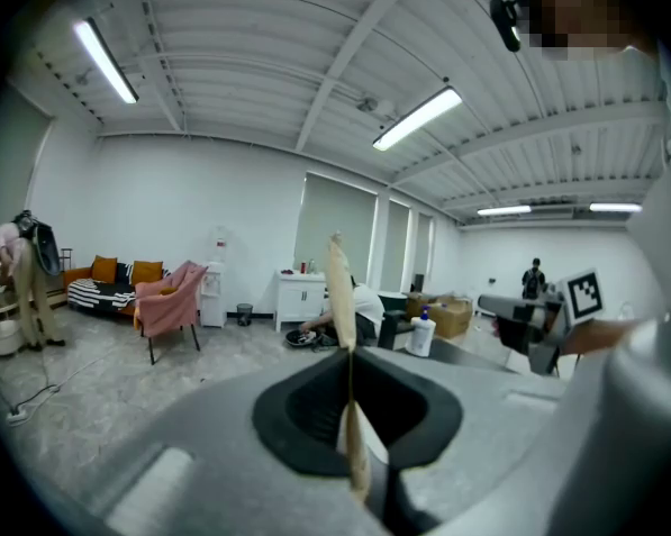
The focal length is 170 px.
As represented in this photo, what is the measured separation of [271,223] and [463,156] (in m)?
2.951

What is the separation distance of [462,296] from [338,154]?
343.5 cm

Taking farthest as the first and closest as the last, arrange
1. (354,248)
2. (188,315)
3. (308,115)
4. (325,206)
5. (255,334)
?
(354,248) → (325,206) → (255,334) → (308,115) → (188,315)

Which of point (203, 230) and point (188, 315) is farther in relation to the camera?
point (203, 230)

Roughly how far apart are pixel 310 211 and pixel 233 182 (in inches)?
51.74

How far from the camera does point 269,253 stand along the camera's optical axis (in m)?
2.531

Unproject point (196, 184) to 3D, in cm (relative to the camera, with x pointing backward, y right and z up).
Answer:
(-197.1, -206.1, 120.8)

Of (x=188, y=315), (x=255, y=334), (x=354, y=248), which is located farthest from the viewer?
(x=354, y=248)

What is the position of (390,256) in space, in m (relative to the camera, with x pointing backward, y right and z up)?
(-3.604, 1.206, 0.247)

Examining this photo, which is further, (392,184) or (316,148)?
(392,184)

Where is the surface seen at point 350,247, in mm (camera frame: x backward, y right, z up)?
(-3200, 278, 386)

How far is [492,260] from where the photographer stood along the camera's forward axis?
362.4cm

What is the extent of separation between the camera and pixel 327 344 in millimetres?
1972

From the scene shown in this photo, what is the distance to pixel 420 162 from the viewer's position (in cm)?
237.4

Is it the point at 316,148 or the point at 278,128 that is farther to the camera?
the point at 316,148

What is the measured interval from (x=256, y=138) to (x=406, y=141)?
7.228 ft

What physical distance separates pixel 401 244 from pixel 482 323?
2760 mm

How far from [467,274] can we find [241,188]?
19.294 feet

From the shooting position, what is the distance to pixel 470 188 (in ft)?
8.974

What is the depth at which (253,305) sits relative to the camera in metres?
2.472

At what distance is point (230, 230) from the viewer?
2.269m

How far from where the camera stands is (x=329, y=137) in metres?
2.186

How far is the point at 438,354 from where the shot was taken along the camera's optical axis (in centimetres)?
57.6
